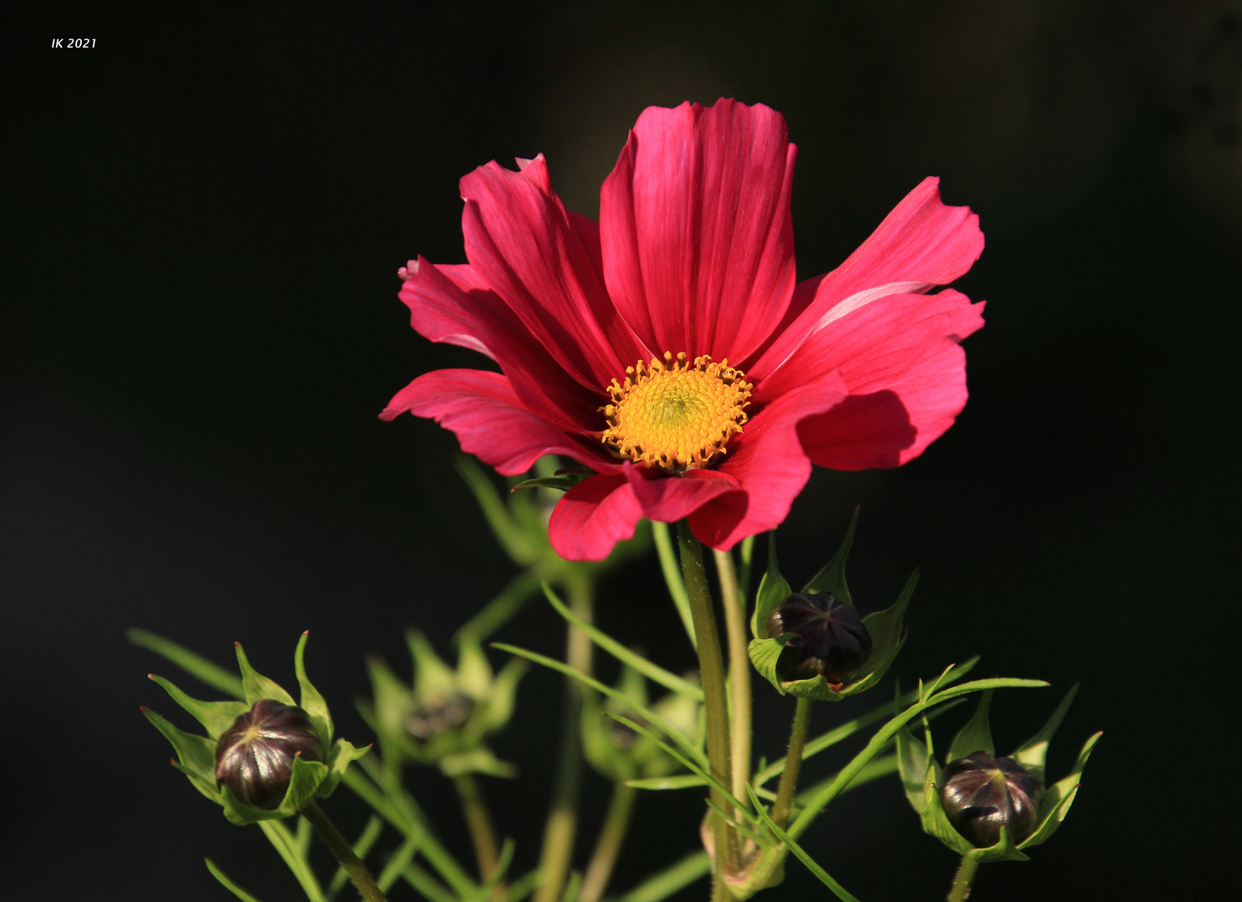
To grasp the pink cosmos flower, what opening width is needed in centimeters? No need to be exact. Format: JSON
Answer:
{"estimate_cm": 6}
Planning a pinch grasp: is the green bud near (257,743) narrower than the 4 centimetres finger gap? Format: JSON
Answer:
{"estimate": true}
Width of the green calyx near (227,715) please. [centimeters] No need to be exact. Format: JSON
Answer:
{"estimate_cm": 2}
Grasp planning: width of the magenta petal near (702,229) in centimeters? No need to be exact. Format: JSON
Answer:
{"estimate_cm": 2}
